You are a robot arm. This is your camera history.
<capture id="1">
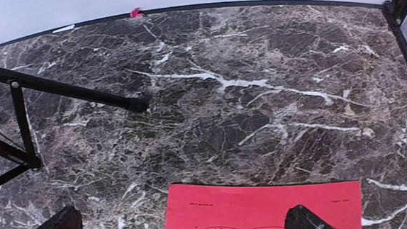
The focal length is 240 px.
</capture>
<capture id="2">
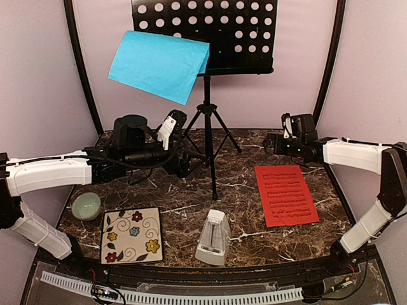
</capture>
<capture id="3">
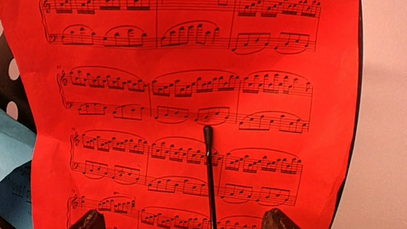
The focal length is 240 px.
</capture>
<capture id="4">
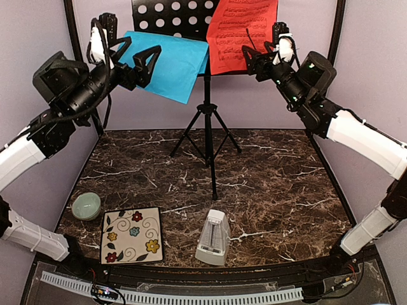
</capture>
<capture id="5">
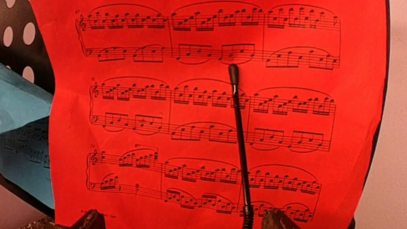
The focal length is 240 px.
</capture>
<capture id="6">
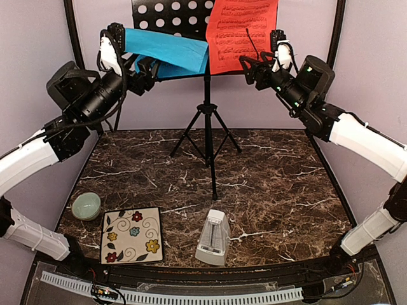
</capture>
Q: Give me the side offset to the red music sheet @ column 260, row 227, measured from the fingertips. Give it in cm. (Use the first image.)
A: right by 7.7 centimeters
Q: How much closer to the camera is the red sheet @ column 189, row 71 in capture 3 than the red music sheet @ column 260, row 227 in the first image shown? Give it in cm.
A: 7.9 centimeters
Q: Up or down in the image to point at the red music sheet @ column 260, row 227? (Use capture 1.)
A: down
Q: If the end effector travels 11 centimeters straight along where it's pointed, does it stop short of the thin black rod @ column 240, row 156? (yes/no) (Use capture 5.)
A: no
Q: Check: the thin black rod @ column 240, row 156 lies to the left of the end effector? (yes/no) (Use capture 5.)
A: no
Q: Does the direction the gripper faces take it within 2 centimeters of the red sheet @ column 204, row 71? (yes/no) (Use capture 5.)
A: no
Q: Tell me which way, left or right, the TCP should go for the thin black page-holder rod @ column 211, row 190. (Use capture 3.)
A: right
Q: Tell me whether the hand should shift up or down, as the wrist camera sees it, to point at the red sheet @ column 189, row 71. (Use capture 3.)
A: up
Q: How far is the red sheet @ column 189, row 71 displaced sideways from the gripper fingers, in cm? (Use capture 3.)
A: right by 0.3 centimeters
